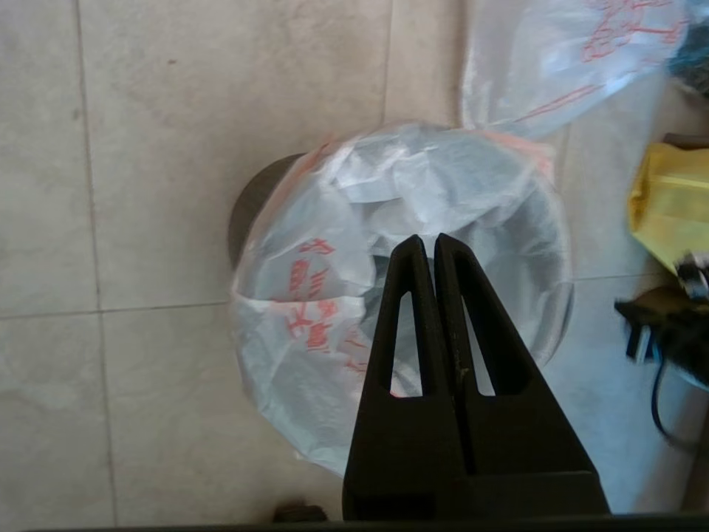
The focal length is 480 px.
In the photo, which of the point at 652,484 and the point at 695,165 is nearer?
the point at 695,165

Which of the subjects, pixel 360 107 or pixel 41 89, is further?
pixel 360 107

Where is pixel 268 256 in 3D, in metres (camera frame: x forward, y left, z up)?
(0.272, 0.048, 0.006)

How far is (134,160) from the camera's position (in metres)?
0.491

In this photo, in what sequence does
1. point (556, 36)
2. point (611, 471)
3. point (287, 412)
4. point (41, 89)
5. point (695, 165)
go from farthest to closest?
1. point (611, 471)
2. point (695, 165)
3. point (556, 36)
4. point (41, 89)
5. point (287, 412)

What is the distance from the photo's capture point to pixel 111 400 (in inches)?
21.20

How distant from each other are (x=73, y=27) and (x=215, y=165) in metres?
0.166

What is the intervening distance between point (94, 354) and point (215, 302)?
0.131 m

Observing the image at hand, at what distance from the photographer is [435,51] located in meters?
0.578

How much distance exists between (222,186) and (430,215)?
290 mm

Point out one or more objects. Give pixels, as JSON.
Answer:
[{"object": "bin", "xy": [244, 219]}]

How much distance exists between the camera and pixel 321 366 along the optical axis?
324 mm

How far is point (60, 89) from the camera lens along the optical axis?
45.6 cm

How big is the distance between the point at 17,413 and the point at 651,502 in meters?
1.228

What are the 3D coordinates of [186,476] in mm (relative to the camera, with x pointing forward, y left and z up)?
(591, 203, -255)

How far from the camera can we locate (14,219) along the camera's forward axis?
0.467 m

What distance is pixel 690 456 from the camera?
1047 mm

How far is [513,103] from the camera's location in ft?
1.842
